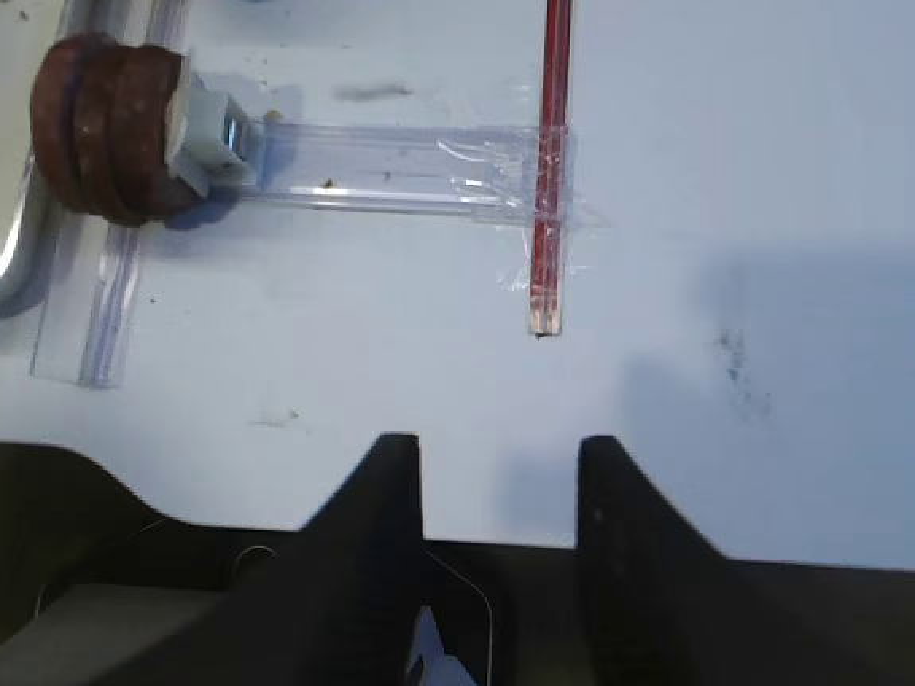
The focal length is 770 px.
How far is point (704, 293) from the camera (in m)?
0.298
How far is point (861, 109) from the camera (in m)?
0.315
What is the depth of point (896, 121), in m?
0.313
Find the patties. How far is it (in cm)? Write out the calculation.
Pixel: (101, 126)
Edges: (104, 34), (118, 225)
Apparent size = √((118 − 104)² + (225 − 34)²) = 192 px
Real size ≈ 6.6 cm
Depth = focal length × real size / apparent size = 770 × 6.6 / 192 = 26.5 cm
